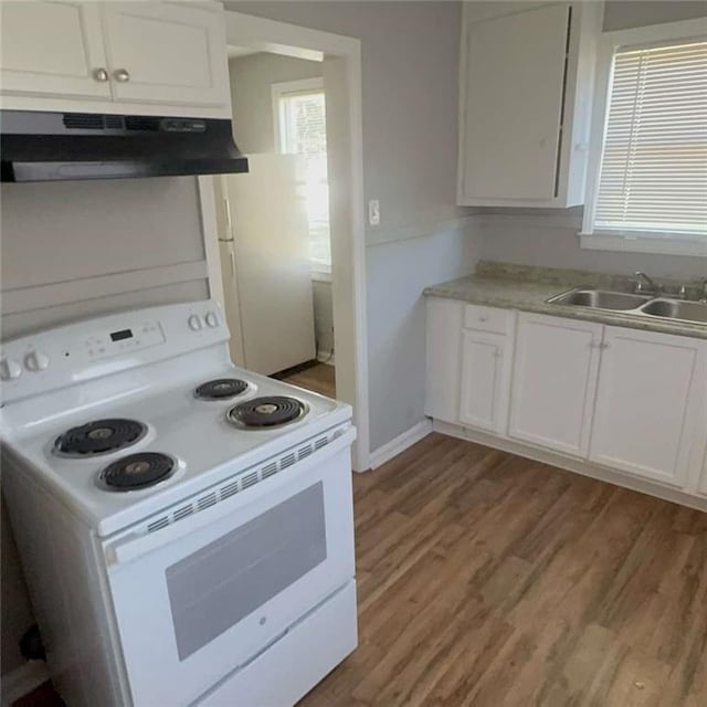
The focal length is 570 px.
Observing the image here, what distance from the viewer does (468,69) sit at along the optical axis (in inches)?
118

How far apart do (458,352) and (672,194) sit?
4.31 feet

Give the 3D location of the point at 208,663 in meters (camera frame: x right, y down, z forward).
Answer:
(-0.36, 0.77, 1.42)

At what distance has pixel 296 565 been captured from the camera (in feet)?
5.18

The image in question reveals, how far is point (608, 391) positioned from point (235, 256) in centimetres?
247

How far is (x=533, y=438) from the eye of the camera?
2994mm

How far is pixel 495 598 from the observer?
2.14 meters

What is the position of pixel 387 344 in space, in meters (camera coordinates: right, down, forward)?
(0.18, -0.05, 2.99)

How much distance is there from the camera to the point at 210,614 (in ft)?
4.58

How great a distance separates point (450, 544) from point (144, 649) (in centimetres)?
149

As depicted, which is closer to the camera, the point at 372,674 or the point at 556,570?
the point at 372,674

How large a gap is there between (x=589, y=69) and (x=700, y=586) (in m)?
2.38

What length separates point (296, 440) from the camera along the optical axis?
1488 millimetres

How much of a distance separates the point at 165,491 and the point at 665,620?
182cm

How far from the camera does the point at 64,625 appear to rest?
151 centimetres

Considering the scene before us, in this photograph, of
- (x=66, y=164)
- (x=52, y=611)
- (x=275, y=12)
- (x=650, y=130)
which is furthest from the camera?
(x=650, y=130)

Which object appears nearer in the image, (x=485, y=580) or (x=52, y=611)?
(x=52, y=611)

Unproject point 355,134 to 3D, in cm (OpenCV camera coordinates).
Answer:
(1, -97, 252)

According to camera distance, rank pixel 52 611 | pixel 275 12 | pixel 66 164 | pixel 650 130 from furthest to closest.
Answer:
1. pixel 650 130
2. pixel 275 12
3. pixel 52 611
4. pixel 66 164

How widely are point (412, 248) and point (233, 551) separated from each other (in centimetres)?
202

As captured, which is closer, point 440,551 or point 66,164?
point 66,164

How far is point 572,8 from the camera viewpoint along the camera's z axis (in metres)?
2.63

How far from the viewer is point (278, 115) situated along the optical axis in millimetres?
4312
